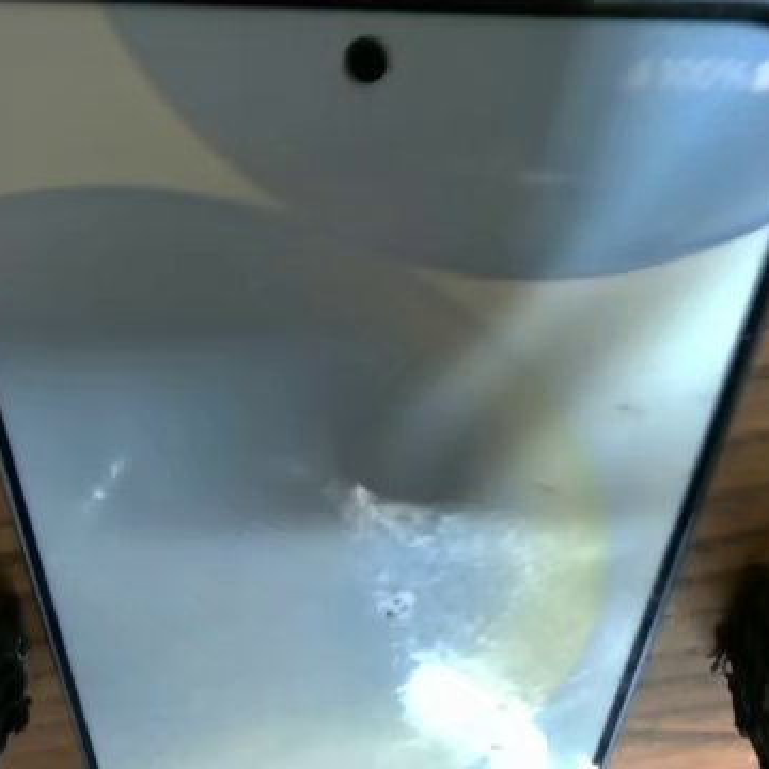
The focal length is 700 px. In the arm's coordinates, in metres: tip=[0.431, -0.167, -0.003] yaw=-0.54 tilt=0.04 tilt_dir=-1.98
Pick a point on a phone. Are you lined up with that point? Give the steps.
Phone: pixel (366, 238)
Going straight down, the gripper lands at: (349, 632)
Gap right in the picture ≈ 0.001 m
Gap up in the picture ≈ 0.058 m
Picture right, in the arm's axes = (cos(yaw), sin(yaw)) = (cos(-0.54), sin(-0.54)) = (0.858, -0.514)
Picture up, in the arm's axes = (-sin(yaw), cos(yaw)) = (0.514, 0.858)
Move = gap right × picture right + gap up × picture up = 0.001 × (0.858, -0.514) + 0.058 × (0.514, 0.858) = (0.031, 0.049) m
Target = tip + move = (0.431, -0.167) + (0.031, 0.049) = (0.462, -0.118) m
Distance to move = √(0.031² + 0.049²) = 0.058 m
Lined up (within 0.02 m)? 0.058 ≥ 0.02, so no
